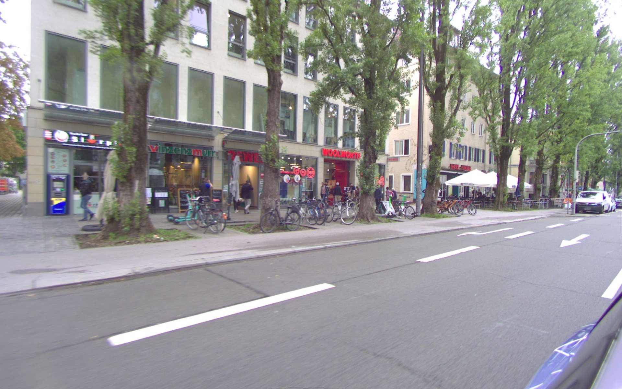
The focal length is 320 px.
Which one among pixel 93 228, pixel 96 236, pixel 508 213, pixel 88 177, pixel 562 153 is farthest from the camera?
pixel 562 153

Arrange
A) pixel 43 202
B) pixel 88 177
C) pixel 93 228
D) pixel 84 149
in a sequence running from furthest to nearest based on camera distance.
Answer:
1. pixel 84 149
2. pixel 43 202
3. pixel 88 177
4. pixel 93 228

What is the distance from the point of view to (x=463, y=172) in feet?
112

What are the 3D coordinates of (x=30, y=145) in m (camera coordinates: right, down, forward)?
(-10.90, -1.72, 12.70)

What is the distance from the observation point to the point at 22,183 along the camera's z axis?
12.7m

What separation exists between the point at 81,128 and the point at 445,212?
19369 millimetres

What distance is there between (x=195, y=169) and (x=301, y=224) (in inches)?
597

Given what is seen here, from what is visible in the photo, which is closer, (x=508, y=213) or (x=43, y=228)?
(x=43, y=228)

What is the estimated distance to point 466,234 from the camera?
1164 centimetres

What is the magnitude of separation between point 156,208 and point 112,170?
7.24 metres

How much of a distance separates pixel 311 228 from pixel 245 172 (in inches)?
440

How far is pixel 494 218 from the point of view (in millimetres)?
18126

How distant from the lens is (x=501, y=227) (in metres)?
14.4

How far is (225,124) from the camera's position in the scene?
19.4 metres

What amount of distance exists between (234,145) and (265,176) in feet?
23.1

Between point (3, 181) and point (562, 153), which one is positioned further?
point (562, 153)

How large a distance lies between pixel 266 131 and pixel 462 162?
102 ft

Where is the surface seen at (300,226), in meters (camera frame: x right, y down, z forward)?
(-0.25, 1.33, 12.49)

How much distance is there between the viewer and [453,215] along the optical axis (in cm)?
1944

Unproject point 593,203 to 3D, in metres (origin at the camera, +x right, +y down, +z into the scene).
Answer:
(24.41, 1.02, 27.37)

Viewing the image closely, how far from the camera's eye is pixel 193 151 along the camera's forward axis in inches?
655

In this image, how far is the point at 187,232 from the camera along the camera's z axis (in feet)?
32.4

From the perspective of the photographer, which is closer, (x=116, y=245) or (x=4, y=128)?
(x=116, y=245)
